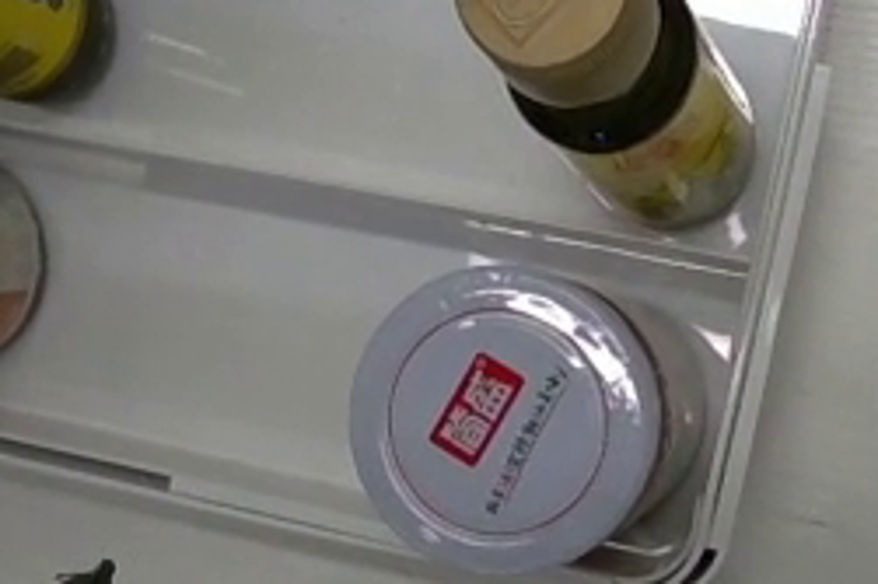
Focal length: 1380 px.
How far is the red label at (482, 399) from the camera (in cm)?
27.6
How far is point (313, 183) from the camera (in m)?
0.37
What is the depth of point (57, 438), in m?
0.39
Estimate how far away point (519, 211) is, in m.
0.36
